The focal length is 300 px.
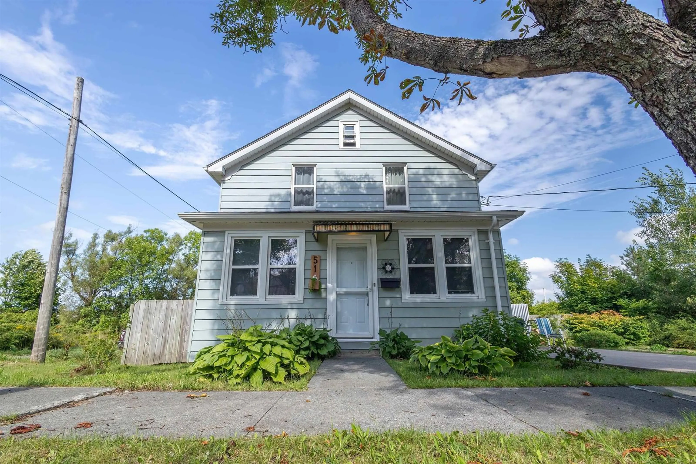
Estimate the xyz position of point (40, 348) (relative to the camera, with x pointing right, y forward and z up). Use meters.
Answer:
(-6.83, 6.70, -2.59)

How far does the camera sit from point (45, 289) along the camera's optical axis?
6.95 metres

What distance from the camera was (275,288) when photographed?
7.06 m

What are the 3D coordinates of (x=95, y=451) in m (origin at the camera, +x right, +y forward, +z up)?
(-1.53, 1.83, -1.33)

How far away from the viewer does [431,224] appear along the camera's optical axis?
729 cm

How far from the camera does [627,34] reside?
1.89 metres

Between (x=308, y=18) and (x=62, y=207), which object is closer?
(x=308, y=18)

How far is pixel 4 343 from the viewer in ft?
31.5

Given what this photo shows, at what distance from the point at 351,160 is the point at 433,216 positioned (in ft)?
9.31

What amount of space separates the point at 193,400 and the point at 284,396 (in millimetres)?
938

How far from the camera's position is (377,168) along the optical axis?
27.1ft

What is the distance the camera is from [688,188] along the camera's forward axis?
60.2ft

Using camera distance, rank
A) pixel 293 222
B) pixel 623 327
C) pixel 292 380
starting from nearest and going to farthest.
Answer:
pixel 292 380 → pixel 293 222 → pixel 623 327

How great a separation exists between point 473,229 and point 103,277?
2246 centimetres

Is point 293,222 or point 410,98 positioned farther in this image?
point 293,222

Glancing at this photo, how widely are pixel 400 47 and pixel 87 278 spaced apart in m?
23.7

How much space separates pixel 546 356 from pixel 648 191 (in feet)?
71.2

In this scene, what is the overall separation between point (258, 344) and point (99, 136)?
27.2ft

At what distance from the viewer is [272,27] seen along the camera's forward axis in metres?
6.09

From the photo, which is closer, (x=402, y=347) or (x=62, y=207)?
(x=402, y=347)

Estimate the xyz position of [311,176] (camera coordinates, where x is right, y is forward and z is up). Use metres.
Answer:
(-0.99, 8.26, 1.51)

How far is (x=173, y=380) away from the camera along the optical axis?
158 inches

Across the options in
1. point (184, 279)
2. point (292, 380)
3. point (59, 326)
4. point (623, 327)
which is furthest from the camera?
point (184, 279)
